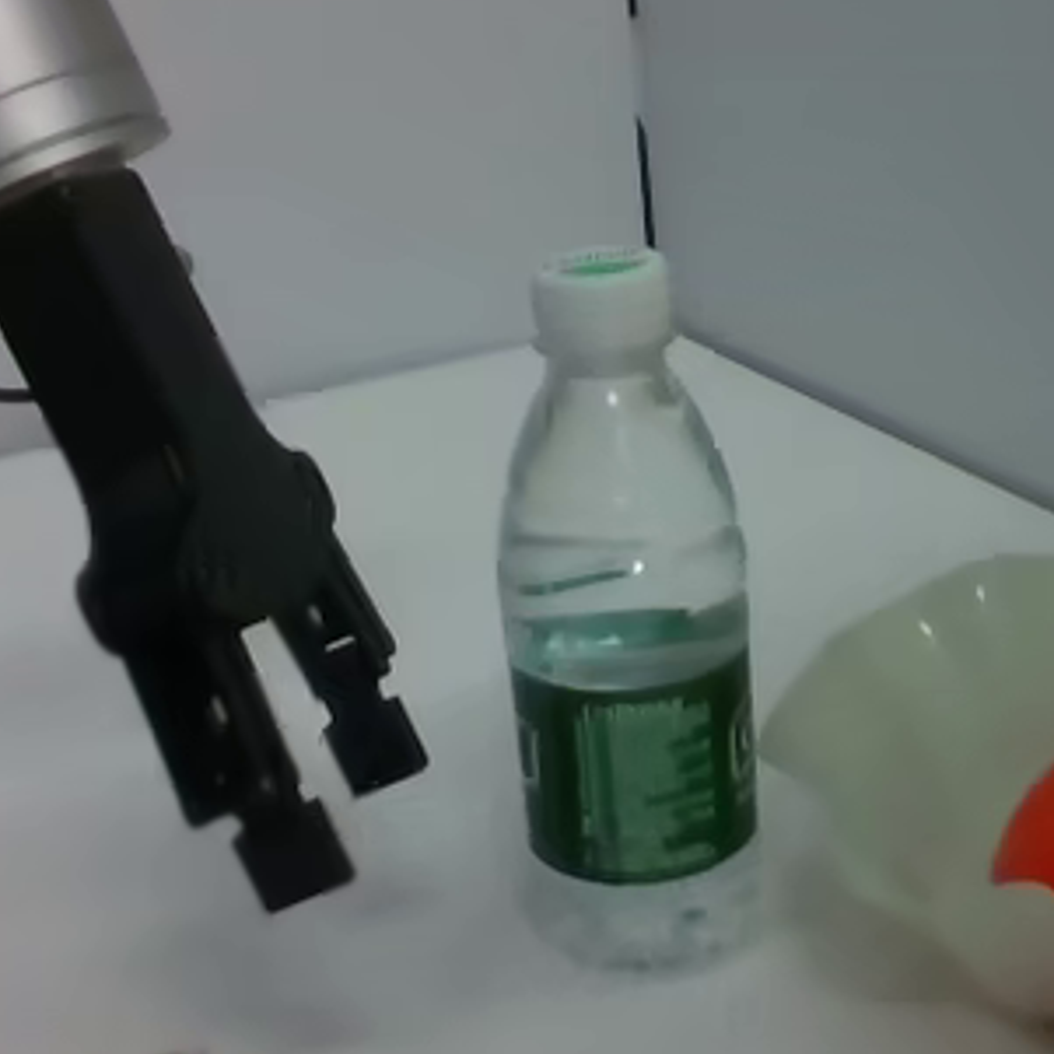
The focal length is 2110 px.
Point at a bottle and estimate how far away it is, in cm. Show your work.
Pixel: (625, 548)
Edge pixels: (607, 249), (643, 969)
Span in pixels = √((643 − 607)² + (969 − 249)²) = 721 px
Actual span ≈ 17.8 cm
Depth = focal length × actual span ÷ span in pixels = 2110 × 17.8 ÷ 721 = 52.1 cm
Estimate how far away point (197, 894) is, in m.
0.58
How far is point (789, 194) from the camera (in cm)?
91.8
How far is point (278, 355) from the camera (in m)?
0.97
